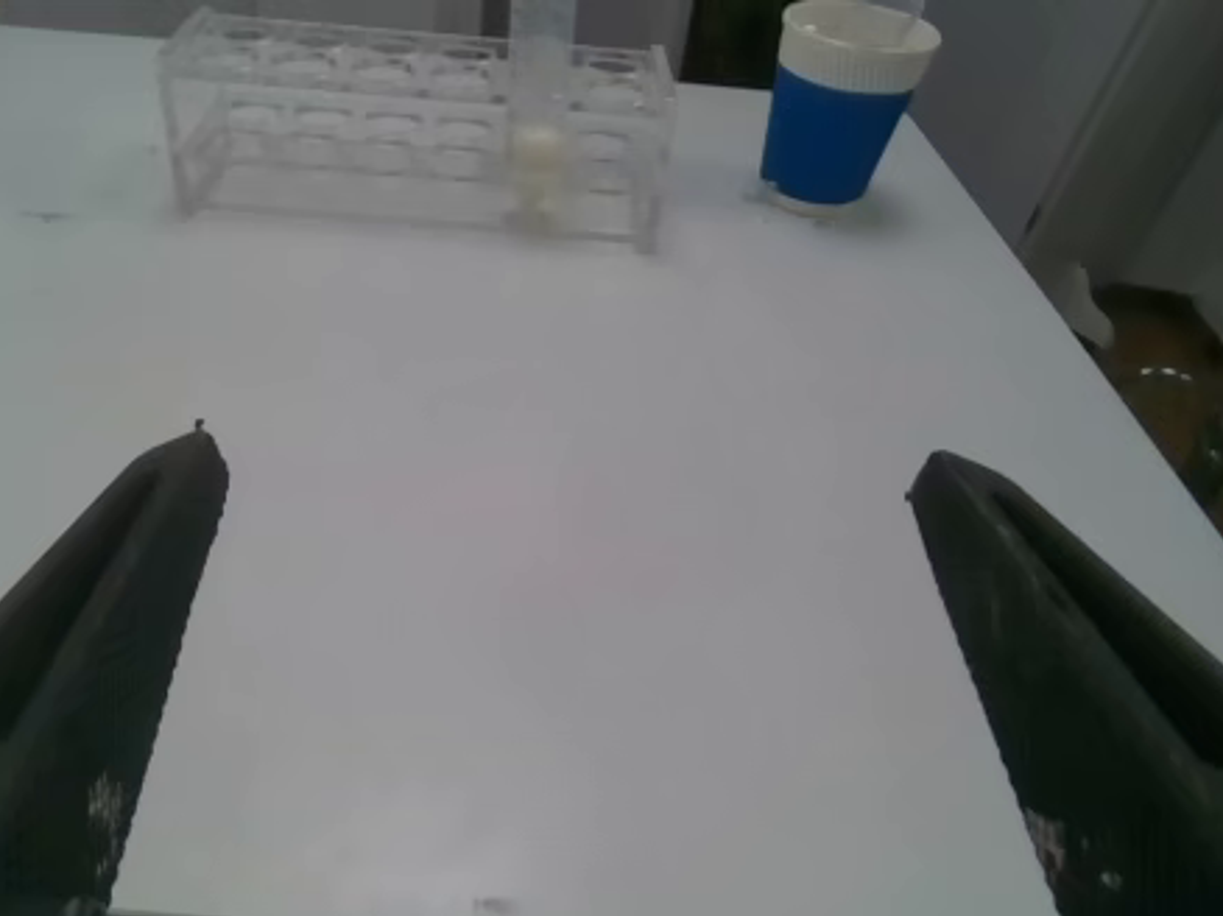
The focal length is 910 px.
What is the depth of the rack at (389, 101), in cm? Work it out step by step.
Real size ≈ 24.2 cm
Edge pixels: (162, 106), (669, 149)
Size in the image = √((669 − 162)² + (149 − 106)²) = 509 px
Distance = focal length × real size / size in the image = 910 × 24.2 / 509 = 43.3 cm
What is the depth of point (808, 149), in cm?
46.8
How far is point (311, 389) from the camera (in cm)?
35.6
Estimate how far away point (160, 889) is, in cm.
21.7
